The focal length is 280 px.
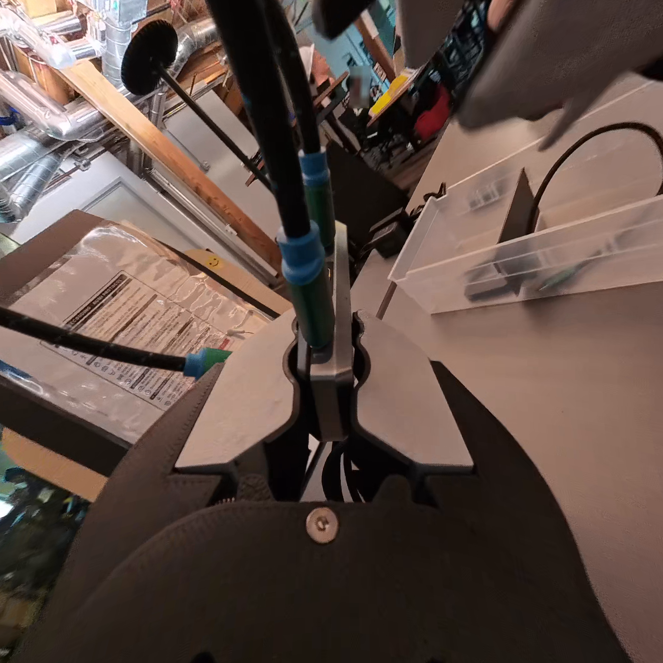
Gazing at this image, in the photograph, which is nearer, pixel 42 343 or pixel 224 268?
pixel 42 343

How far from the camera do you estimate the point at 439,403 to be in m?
0.079

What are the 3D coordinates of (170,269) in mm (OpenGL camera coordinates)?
(-235, 91, -406)

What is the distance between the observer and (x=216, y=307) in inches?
16.42

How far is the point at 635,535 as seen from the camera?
18.3 cm

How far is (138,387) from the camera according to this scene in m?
0.352

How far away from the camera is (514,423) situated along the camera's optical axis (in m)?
0.274

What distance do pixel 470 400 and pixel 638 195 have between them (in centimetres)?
46.3

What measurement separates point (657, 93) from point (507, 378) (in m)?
0.349

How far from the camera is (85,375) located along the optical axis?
0.334 m

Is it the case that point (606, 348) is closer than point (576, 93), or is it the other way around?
point (576, 93)

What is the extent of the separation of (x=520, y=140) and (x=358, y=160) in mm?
679

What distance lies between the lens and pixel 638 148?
0.334m

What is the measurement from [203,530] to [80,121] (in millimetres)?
3622

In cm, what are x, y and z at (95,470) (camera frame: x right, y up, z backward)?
(-26.7, -15.7, -31.4)

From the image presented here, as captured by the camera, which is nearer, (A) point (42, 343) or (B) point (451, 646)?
(B) point (451, 646)

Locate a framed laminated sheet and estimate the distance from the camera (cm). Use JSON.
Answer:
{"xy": [125, 305], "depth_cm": 37.2}

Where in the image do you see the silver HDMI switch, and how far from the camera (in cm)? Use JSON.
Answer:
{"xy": [335, 387], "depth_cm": 8.2}

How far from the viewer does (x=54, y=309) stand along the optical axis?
0.341 meters

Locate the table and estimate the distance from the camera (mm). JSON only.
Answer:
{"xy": [538, 412], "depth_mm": 266}
